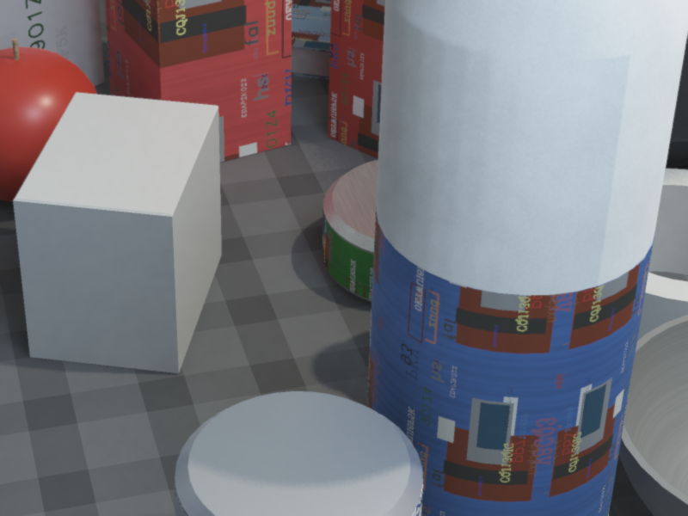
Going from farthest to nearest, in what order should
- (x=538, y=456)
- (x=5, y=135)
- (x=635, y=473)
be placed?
(x=5, y=135)
(x=635, y=473)
(x=538, y=456)

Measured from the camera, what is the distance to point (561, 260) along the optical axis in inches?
18.42

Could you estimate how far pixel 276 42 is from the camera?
804 millimetres

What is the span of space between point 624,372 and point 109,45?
0.410 metres

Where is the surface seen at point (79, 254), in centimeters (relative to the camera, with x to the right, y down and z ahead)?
(-10.8, -0.2, 65.5)

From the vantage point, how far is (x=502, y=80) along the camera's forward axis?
43.5cm

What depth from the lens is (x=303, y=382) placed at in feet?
2.239

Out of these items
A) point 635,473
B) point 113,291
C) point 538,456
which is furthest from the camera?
point 113,291

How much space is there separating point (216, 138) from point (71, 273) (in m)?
0.097

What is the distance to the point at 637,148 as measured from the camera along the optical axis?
45.7 centimetres

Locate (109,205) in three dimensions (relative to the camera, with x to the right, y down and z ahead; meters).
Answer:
(-0.094, -0.021, 0.643)

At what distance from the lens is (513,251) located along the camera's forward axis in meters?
0.466

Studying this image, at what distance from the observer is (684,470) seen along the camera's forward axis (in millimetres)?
634

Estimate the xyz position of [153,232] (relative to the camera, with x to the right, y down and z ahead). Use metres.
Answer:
(-0.076, -0.010, 0.644)

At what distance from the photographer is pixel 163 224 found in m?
0.641

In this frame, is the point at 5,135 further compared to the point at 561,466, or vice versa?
the point at 5,135

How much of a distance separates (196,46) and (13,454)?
237 mm

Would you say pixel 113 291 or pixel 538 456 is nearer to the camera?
pixel 538 456

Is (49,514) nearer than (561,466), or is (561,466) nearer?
(561,466)

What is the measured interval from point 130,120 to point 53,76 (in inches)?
3.12

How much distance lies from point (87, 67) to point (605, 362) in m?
0.458

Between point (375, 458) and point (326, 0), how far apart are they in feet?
1.671

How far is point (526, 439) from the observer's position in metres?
0.506
